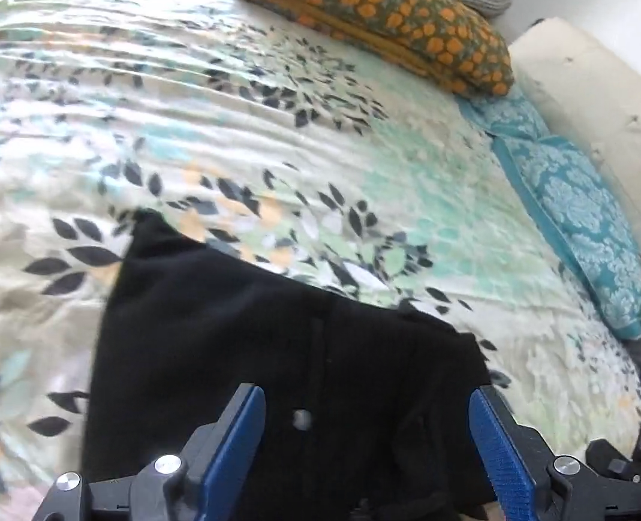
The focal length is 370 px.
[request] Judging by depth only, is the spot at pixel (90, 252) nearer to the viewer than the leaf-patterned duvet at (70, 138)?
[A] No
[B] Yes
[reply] [B] Yes
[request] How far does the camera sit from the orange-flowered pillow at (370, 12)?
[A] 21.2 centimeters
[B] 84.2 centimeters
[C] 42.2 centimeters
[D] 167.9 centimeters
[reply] [B] 84.2 centimeters
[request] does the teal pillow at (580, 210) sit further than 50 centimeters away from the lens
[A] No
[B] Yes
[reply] [B] Yes
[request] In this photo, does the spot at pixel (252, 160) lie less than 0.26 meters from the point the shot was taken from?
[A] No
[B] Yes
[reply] [A] No
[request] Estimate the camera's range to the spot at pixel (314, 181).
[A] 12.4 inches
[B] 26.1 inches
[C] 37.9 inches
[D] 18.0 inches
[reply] [D] 18.0 inches
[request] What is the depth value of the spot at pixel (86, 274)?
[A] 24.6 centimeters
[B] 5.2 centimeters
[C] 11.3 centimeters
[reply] [A] 24.6 centimeters
